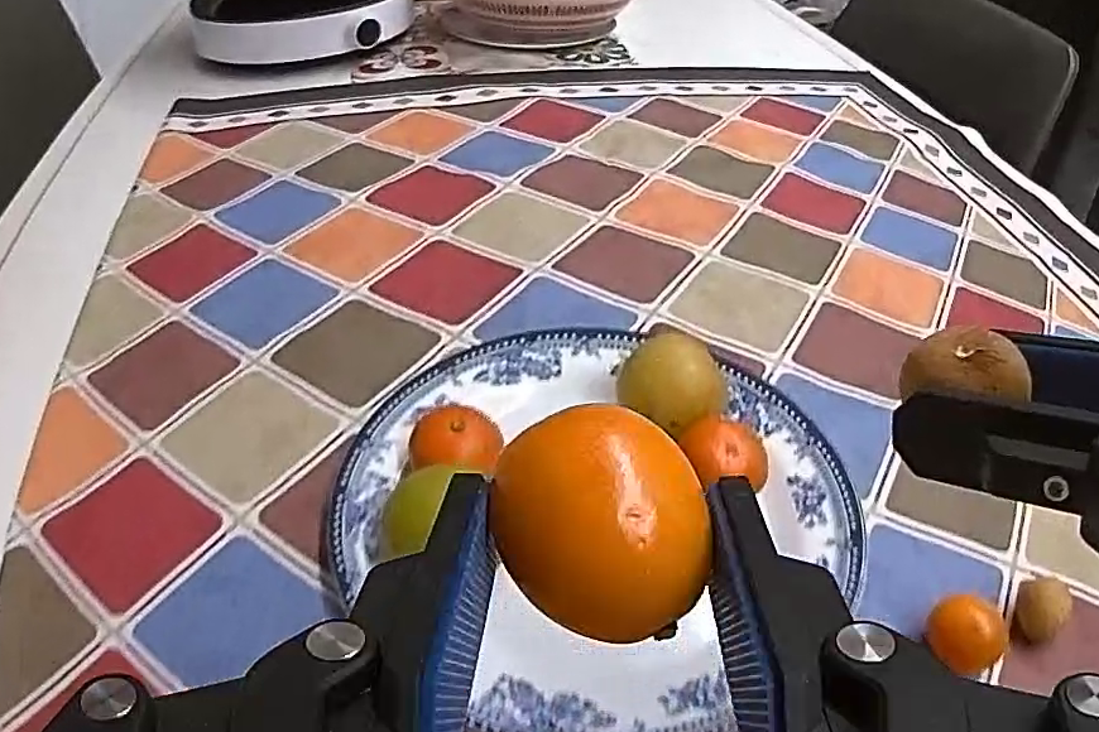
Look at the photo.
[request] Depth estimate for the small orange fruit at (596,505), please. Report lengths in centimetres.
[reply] approx. 10.2 cm
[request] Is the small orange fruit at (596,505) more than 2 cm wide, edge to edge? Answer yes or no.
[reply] yes
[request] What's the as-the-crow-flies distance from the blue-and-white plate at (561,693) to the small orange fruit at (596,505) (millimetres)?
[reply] approx. 176 mm
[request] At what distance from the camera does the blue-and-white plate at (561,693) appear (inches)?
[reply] approx. 9.5 in
